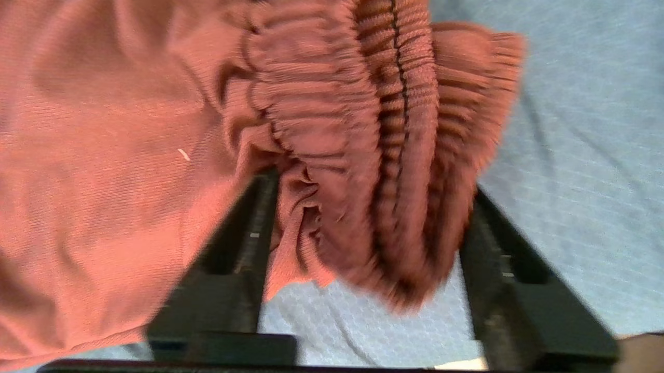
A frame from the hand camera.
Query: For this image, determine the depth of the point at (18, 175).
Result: 15.7 cm or so.
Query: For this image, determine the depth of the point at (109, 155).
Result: 14.9 cm or so.
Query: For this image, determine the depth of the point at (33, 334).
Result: 19.3 cm or so.
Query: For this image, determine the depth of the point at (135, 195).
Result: 15.6 cm or so.
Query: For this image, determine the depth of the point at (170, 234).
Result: 16.6 cm or so.
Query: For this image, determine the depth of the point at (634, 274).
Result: 17.6 cm or so.
